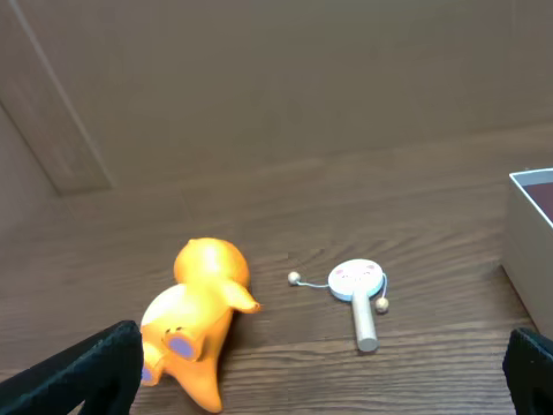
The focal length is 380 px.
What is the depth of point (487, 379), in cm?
24.5
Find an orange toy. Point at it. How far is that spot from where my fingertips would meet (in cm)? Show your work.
Where the fingertips would meet: at (323, 340), depth ≈ 9.5 cm
Orange toy: at (184, 324), depth ≈ 24.2 cm
Ahead = object depth - fingertip depth = 24.2 - 9.5 = 14.7 cm
Right of the fingertips ≈ -9.2 cm
Down from the fingertips ≈ 4.2 cm
Straight-line distance = sqrt(ahead^2 + right^2 + down^2) = sqrt(14.7^2 + (-9.2)^2 + 4.2^2) = 17.8 cm
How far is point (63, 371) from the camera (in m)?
0.068
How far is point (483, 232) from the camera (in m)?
0.376
